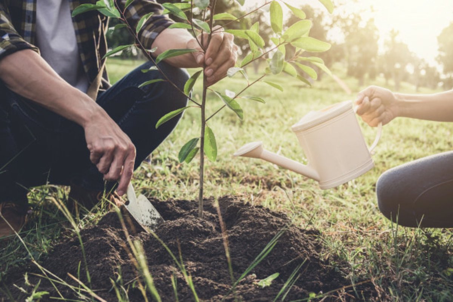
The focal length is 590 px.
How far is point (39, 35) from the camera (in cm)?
152.5
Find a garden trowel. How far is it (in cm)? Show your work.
Pixel: (142, 209)
Endpoints: (127, 186), (156, 226)
Span in the image = sqrt((156 - 127)^2 + (226 - 186)^2) = 49 px
True span: about 11.2 cm
Depth = focal length * true span / span in the image = 590 * 11.2 / 49 = 134.9 cm
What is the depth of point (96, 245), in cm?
124.1
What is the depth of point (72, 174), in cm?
163.8
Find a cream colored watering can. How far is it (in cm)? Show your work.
Pixel: (325, 147)
Endpoints: (234, 155), (378, 140)
Span in the image = sqrt((378 - 234)^2 + (155 - 140)^2) = 145 px
True span: about 33.4 cm
Depth = focal length * true span / span in the image = 590 * 33.4 / 145 = 135.9 cm
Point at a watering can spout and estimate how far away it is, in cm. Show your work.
Pixel: (276, 159)
Endpoints: (242, 147), (319, 176)
Span in the image = sqrt((319 - 242)^2 + (176 - 147)^2) = 82 px
True span: about 18.7 cm
Depth = focal length * true span / span in the image = 590 * 18.7 / 82 = 134.5 cm
